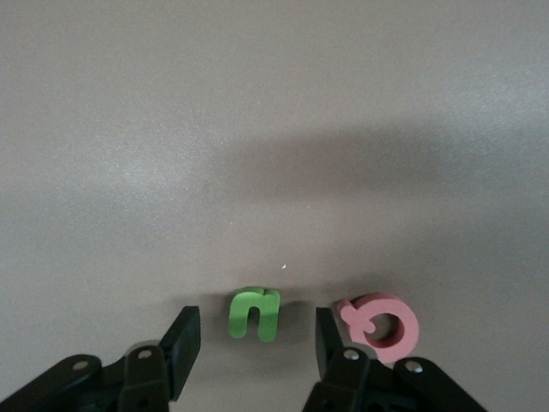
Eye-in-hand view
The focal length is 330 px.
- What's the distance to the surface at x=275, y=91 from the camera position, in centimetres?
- 15.3 centimetres
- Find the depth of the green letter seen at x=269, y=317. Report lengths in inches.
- 6.3 inches
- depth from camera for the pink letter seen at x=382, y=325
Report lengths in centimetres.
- 16.4 centimetres
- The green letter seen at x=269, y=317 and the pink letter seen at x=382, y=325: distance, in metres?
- 0.056 metres
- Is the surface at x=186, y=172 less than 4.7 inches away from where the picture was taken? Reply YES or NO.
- NO
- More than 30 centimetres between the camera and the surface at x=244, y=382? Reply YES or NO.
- NO
